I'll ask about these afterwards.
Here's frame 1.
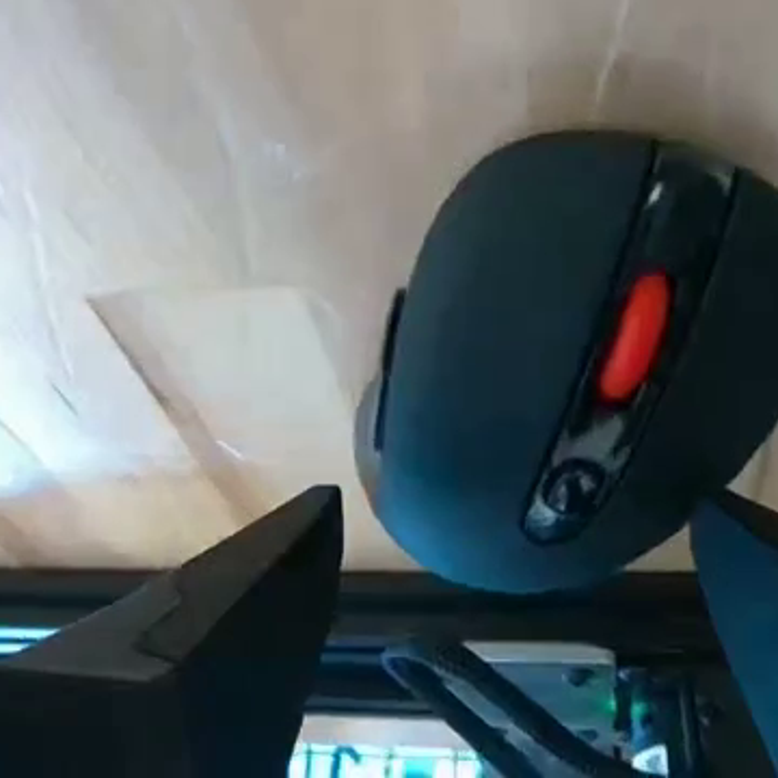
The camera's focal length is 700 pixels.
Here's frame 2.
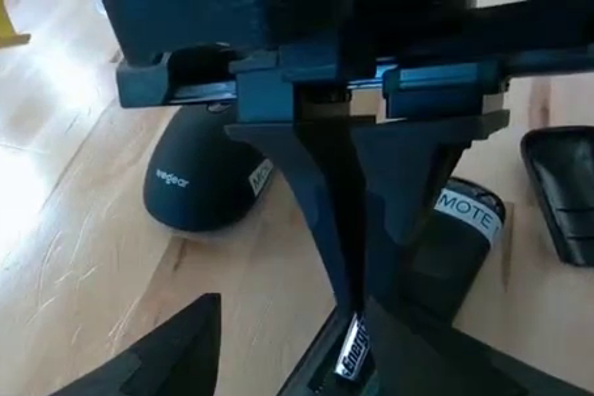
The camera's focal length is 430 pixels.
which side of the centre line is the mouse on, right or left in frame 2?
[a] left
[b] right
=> a
